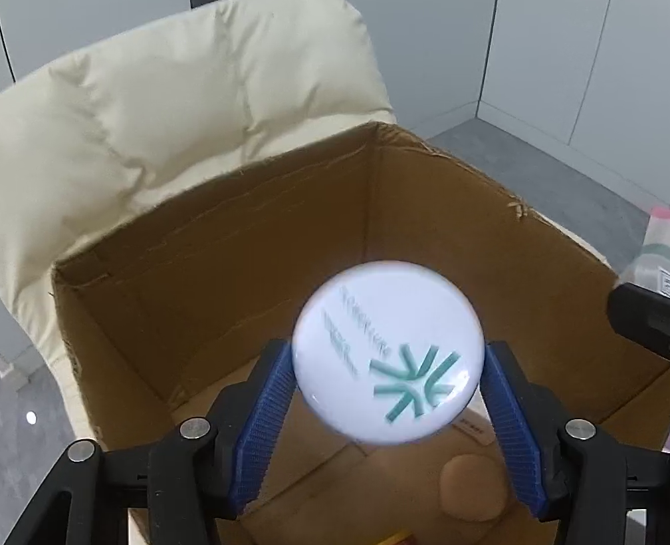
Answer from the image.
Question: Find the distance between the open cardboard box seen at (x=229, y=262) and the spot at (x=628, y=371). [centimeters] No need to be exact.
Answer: 31 cm

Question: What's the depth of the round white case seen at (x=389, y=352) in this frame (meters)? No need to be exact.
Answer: 0.11 m

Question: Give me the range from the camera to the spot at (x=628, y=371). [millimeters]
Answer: 223 mm

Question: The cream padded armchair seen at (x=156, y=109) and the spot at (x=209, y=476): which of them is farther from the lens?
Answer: the cream padded armchair seen at (x=156, y=109)

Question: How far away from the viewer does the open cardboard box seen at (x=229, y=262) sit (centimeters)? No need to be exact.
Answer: 32 cm

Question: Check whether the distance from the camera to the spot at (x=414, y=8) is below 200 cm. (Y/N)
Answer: Y

